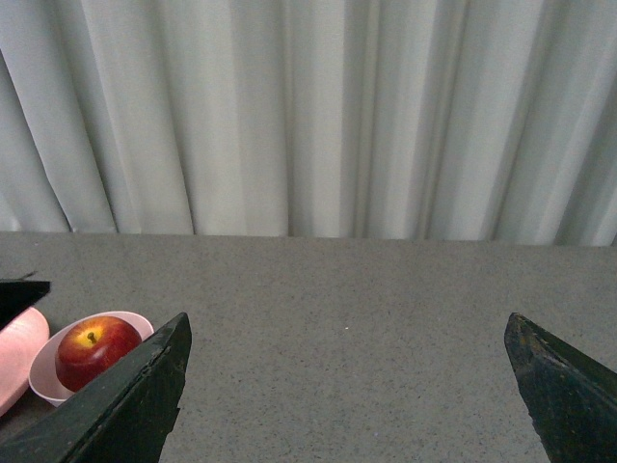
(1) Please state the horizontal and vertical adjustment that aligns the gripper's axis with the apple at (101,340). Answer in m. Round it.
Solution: It's 0.21m left and 0.20m down.
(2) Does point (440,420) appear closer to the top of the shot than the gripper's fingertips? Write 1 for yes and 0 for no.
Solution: 0.
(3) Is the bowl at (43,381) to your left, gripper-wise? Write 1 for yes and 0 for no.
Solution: 1
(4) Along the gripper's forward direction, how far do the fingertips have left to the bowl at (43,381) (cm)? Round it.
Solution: It's 19cm.
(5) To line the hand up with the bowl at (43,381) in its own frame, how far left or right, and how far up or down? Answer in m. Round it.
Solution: Shift 0.28m left and 0.26m down.
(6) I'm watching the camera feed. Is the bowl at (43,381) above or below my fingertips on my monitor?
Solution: The bowl at (43,381) appears below the fingertips in the shot.
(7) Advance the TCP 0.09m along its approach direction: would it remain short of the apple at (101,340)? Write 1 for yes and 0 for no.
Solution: 1
